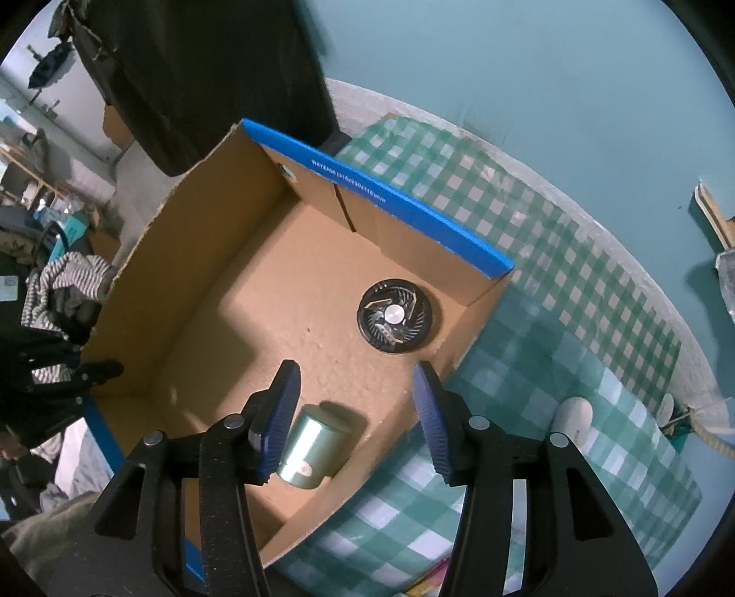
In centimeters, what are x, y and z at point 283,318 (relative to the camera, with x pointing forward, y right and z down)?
(25.4, -6.7, 2.0)

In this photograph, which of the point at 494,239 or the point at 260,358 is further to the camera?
the point at 494,239

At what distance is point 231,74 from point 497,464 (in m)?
0.82

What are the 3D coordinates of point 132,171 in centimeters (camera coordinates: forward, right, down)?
(148.0, -168.3, -94.6)

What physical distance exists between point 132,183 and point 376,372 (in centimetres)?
220.9

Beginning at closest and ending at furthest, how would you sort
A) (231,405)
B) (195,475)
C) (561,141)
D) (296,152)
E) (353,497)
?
1. (195,475)
2. (296,152)
3. (353,497)
4. (231,405)
5. (561,141)

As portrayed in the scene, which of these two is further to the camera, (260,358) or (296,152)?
(260,358)

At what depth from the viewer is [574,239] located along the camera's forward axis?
522 millimetres

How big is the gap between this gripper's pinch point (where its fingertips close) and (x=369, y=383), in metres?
0.11

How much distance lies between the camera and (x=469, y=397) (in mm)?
216

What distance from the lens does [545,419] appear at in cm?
19.8

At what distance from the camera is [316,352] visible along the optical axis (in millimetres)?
243

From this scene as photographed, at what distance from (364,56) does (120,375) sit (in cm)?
84.4

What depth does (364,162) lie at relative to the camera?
0.68 m

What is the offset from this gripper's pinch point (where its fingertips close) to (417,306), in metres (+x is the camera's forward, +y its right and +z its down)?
(0.082, 0.045, -0.029)

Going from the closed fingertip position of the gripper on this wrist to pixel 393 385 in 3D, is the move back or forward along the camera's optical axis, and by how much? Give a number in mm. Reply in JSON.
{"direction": "forward", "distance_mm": 97}

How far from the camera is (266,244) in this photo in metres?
0.28

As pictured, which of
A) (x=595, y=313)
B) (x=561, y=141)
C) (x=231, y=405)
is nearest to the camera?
(x=231, y=405)

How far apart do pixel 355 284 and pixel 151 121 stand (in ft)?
2.42

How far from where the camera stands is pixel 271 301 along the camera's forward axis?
0.854 feet

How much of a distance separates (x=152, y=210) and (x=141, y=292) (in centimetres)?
159.5

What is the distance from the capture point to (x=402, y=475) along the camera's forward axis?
208mm

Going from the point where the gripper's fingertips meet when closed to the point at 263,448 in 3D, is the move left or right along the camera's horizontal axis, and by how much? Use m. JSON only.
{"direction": "left", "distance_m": 0.028}

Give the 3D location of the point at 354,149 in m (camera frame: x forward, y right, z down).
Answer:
(0.679, -0.004, -0.391)

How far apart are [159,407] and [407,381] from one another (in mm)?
280

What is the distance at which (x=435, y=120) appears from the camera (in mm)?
636

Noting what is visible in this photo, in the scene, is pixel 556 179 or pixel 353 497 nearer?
pixel 353 497
